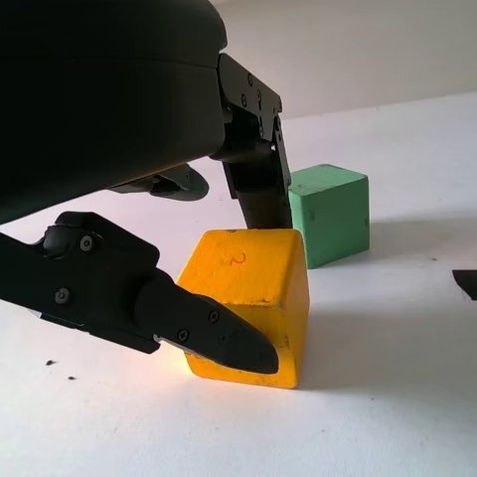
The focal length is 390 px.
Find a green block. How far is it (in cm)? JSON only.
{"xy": [327, 194], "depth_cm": 20.9}
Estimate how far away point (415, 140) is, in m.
0.396
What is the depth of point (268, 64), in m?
0.599
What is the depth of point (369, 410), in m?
0.142
